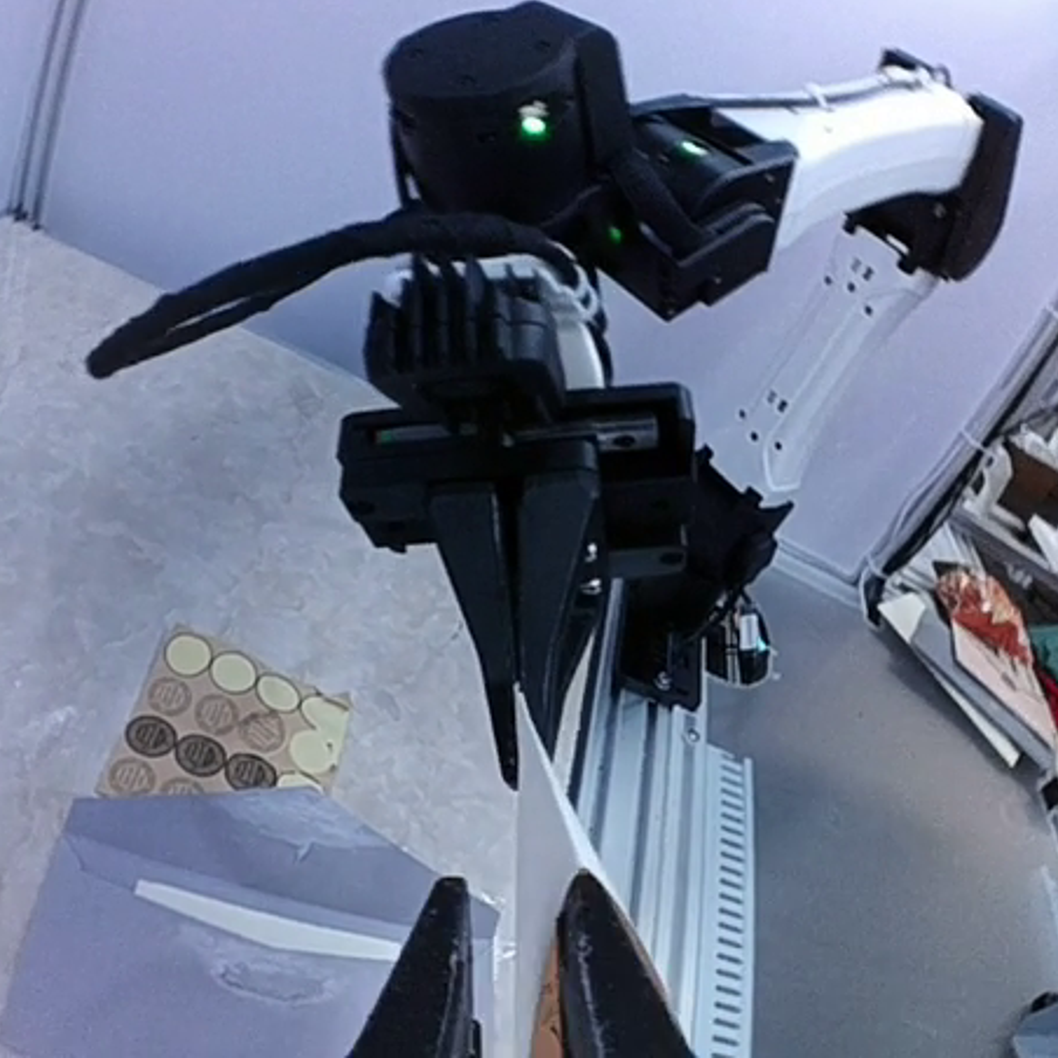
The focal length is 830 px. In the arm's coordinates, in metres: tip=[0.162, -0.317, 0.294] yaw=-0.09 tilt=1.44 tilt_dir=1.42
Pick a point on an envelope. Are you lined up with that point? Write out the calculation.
Envelope: pixel (225, 923)
Spot straight below the gripper: below the picture
Error right in the picture ~ -0.025 m
Error up in the picture ~ 0.116 m
Picture right, in the arm's axes = (cos(yaw), sin(yaw)) = (cos(-0.09), sin(-0.09)) = (0.996, -0.090)
Picture up, in the arm's axes = (-sin(yaw), cos(yaw)) = (0.090, 0.996)
Move = error right * picture right + error up * picture up = -0.025 * (0.996, -0.090) + 0.116 * (0.090, 0.996) = (-0.014, 0.118) m
New position = tip + move = (0.162, -0.317) + (-0.014, 0.118) = (0.148, -0.199) m
Distance to move = sqrt((-0.014)**2 + 0.118**2) = 0.119 m
Lined up (within 0.02 m)? 0.119 >= 0.02, so no
